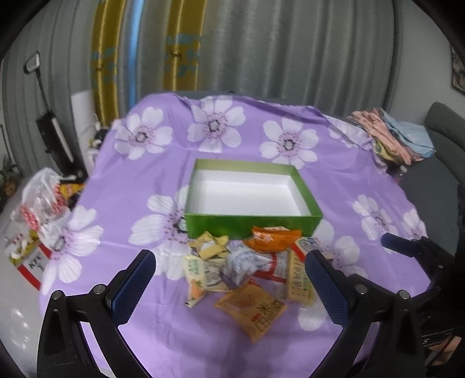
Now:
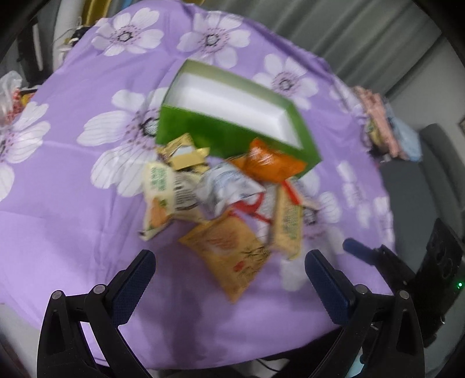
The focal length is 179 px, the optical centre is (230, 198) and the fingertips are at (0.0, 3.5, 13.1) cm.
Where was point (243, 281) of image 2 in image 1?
[261, 327]
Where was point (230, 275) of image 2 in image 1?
[249, 324]
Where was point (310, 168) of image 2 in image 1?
[315, 226]
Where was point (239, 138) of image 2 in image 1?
[251, 222]
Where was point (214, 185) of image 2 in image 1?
[233, 265]
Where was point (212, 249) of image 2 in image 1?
[235, 308]
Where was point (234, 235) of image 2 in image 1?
[251, 296]
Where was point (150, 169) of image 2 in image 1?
[187, 260]
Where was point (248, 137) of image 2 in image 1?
[256, 220]
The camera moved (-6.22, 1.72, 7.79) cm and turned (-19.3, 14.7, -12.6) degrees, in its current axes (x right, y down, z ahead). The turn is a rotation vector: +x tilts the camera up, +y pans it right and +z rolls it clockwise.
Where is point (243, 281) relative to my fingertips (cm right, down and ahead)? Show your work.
In image 1: (261, 327)
Lens distortion: large, but it mostly cancels out here
Without the rotation = (261, 327) rotated by (19.3, -14.7, 12.6) degrees = (195, 250)
Parallax in x = 195 - 243 = -48 px
Pixels from centre = 195 - 230 = -35 px
Depth = (focal length · move right - pixels from centre · move ahead) / parallax = (179 · (-6.22) - (-35) · 7.79) / (-48) = (-1113.38 - (-272.65)) / (-48) = -840.73 / (-48) = 17.5 cm
Right of the camera ≈ 1.3 cm
Down from the camera ≈ 8.8 cm
Offset = (right, down, depth) - fingertips = (1.3, 8.8, 17.5) - (0.0, 3.5, 13.1) = (1.3, 5.3, 4.4) cm
Between the fingers? no
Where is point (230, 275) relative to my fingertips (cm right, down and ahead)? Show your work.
In image 1: (249, 324)
Lens distortion: large, but it mostly cancels out here
Without the rotation = (249, 324) rotated by (19.3, -14.7, 12.6) degrees = (185, 247)
Parallax in x = 185 - 230 = -45 px
Pixels from centre = 185 - 230 = -45 px
Depth = (focal length · move right - pixels from centre · move ahead) / parallax = (179 · (-6.22) - (-45) · 7.79) / (-45) = (-1113.38 - (-350.55)) / (-45) = -762.83 / (-45) = 17.0 cm
Right of the camera ≈ -0.1 cm
Down from the camera ≈ 7.8 cm
Offset = (right, down, depth) - fingertips = (-0.1, 7.8, 17.0) - (0.0, 3.5, 13.1) = (-0.1, 4.3, 3.9) cm
Between the fingers? no
